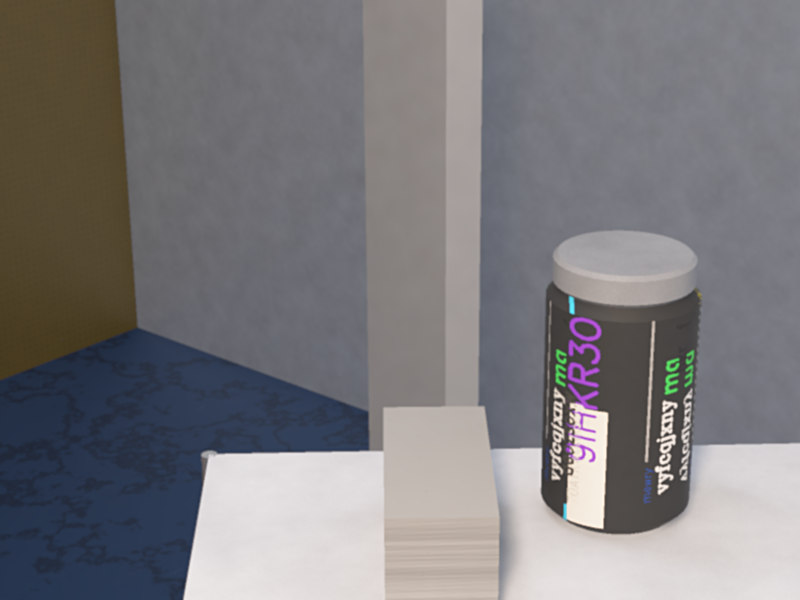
range the block at 439,505 to the jar at 620,381: 4.1 inches
the block at 439,505 z-depth: 27.9 inches
depth of the jar at 620,381: 29.5 inches
camera-to-spot at pixel 427,430 distance: 30.5 inches
